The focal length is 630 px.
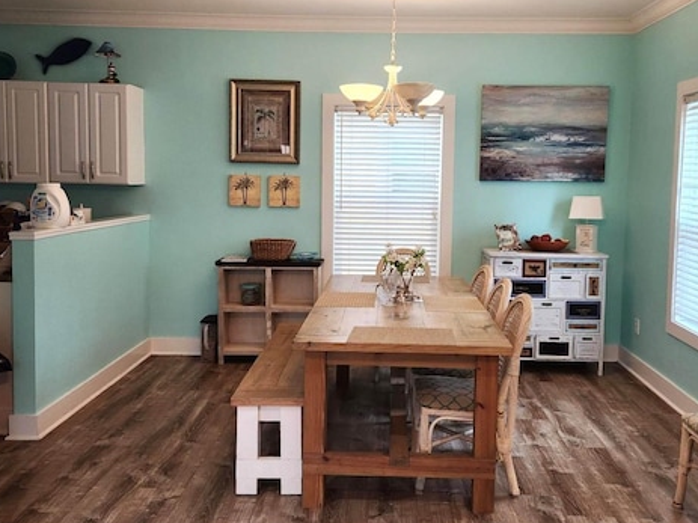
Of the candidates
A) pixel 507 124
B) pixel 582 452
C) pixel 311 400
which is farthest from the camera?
pixel 507 124

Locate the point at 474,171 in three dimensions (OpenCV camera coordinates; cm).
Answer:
(102, -74, 506)

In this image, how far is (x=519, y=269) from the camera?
4.73 metres

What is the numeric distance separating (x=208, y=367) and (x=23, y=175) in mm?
2035

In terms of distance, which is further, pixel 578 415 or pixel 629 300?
pixel 629 300

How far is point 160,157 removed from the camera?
5201 mm

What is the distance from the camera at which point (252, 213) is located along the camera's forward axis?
5.24 meters

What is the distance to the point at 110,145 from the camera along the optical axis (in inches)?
192

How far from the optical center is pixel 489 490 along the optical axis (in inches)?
111

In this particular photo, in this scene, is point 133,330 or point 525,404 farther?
point 133,330

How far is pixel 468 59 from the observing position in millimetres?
4944

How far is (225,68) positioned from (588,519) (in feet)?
13.4

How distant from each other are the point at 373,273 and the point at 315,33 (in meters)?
1.98

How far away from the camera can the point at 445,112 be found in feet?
16.4

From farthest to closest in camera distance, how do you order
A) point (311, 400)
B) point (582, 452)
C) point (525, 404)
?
point (525, 404), point (582, 452), point (311, 400)

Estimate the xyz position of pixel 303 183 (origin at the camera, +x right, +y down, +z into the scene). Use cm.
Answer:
(-37, -65, 517)

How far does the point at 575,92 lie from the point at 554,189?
2.57ft

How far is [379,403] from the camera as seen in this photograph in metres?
4.20

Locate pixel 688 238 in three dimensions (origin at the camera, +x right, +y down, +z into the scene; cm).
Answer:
(219, -14, 394)

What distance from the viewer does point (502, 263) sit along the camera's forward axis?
15.5 feet

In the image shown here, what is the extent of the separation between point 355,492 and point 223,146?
3.11m

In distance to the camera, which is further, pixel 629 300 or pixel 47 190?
pixel 629 300

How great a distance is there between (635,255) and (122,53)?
4.38 meters
